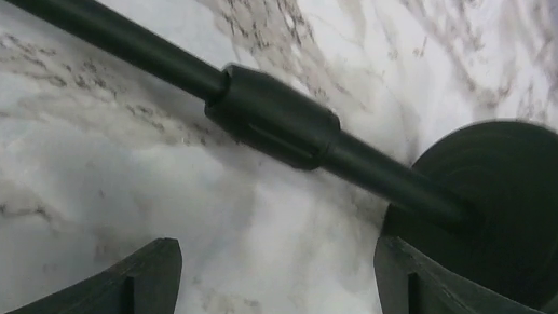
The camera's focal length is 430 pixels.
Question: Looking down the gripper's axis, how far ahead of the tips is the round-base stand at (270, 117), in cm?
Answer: 2.4

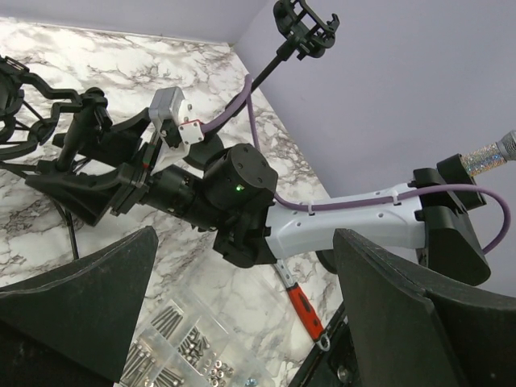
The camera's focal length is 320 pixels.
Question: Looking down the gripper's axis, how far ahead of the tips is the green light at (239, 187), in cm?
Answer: 13.3

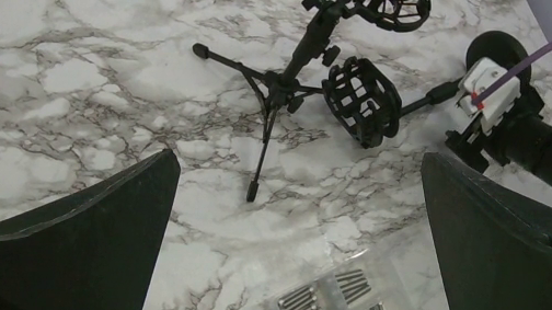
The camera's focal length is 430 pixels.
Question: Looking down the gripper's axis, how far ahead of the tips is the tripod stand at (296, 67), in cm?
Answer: 22.7

